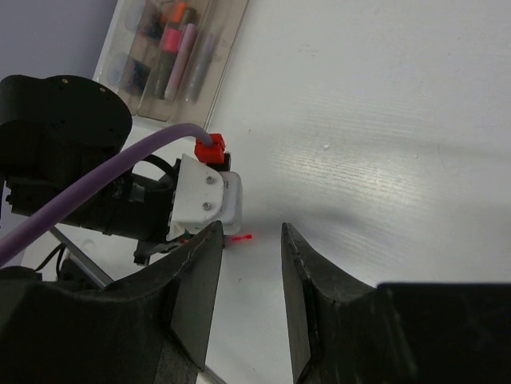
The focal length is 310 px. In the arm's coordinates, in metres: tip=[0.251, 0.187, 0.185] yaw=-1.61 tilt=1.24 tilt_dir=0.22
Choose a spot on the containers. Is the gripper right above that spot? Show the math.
Containers: pixel (226, 50)
Where the gripper would land: (372, 252)
Error right in the image ≈ -0.173 m
Error up in the image ≈ 0.288 m
Image right, in the arm's axes = (cos(yaw), sin(yaw)) = (cos(-1.61), sin(-1.61)) = (-0.039, -0.999)
Image up, in the arm's axes = (-sin(yaw), cos(yaw)) = (0.999, -0.039)
Move = error right * image right + error up * image up = -0.173 * (-0.039, -0.999) + 0.288 * (0.999, -0.039) = (0.294, 0.162) m
New position = tip + move = (0.251, 0.187) + (0.294, 0.162) = (0.545, 0.349) m
Distance to move = sqrt(0.294^2 + 0.162^2) = 0.336 m
Lined up (within 0.02 m)? 0.336 >= 0.02, so no
